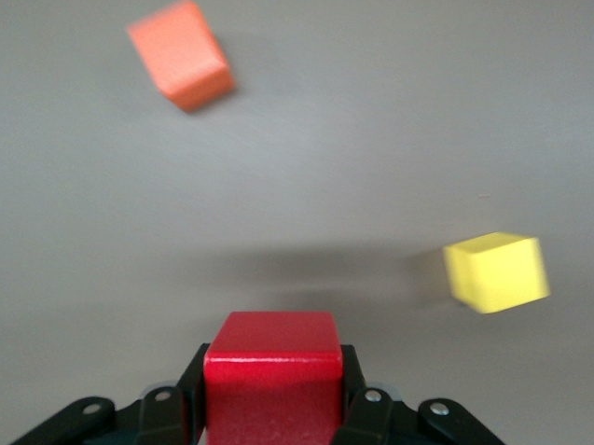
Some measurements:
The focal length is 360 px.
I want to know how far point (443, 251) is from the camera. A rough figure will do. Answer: Around 31 cm.
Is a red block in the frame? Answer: Yep.
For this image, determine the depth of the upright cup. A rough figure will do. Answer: Not in frame.
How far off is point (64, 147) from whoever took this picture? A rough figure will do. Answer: Around 29 cm.
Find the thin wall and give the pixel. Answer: Not visible.
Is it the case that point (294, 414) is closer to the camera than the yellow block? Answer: Yep.
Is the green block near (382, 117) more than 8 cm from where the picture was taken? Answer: Not in this picture.
